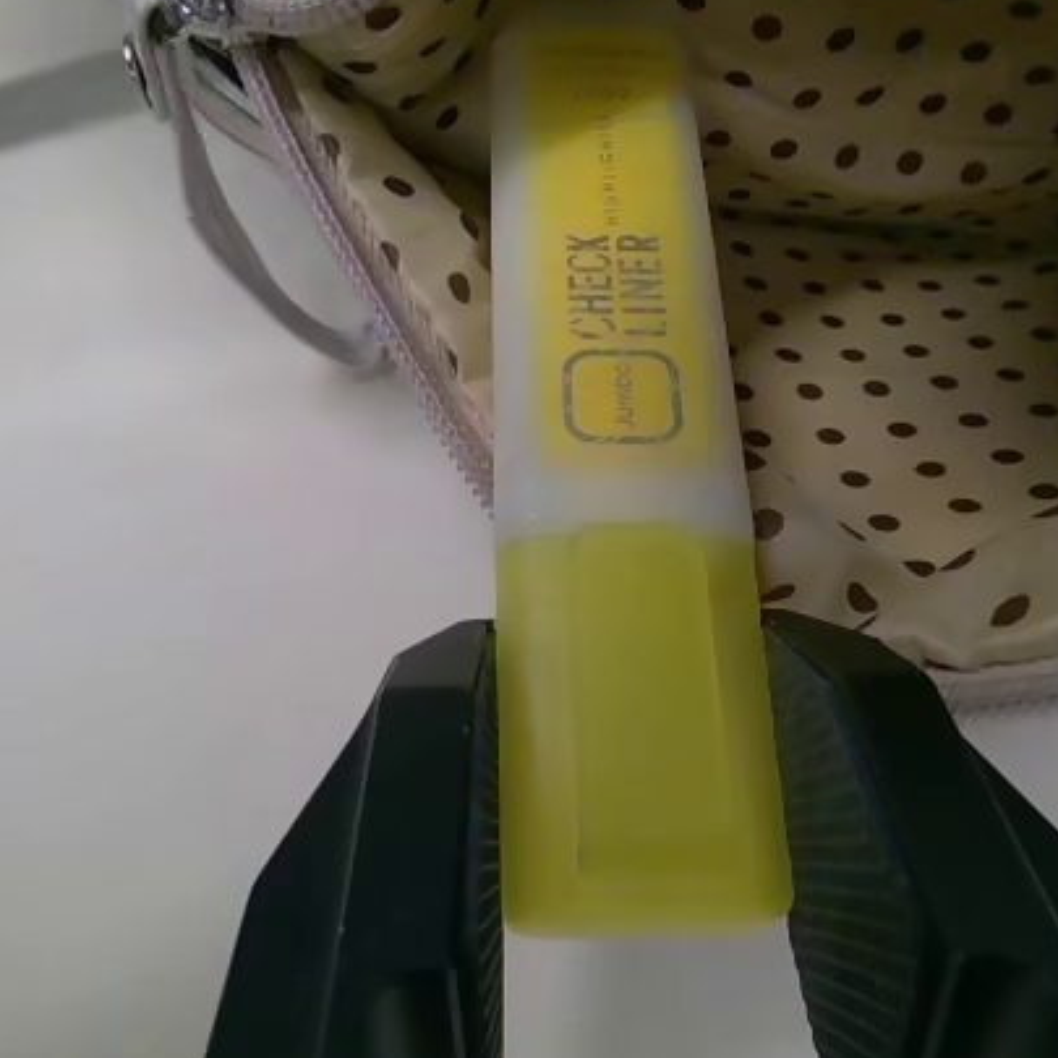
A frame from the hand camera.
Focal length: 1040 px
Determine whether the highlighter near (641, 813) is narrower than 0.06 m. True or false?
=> True
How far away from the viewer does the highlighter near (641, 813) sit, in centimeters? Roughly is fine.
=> 9 cm
